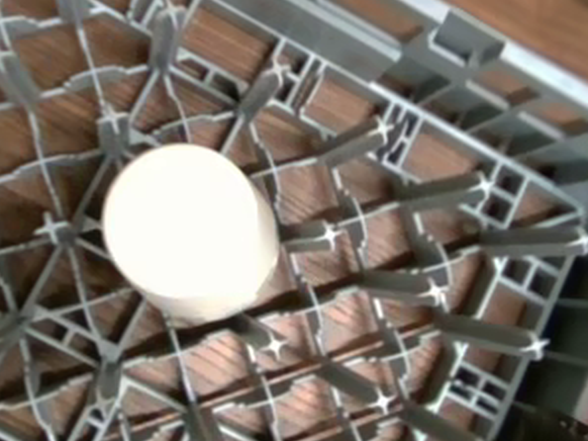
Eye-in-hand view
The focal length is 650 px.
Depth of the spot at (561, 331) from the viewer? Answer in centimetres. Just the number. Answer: 37.5
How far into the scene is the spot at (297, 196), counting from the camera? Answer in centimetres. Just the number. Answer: 36.9
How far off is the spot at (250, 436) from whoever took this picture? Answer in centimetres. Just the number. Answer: 34.5
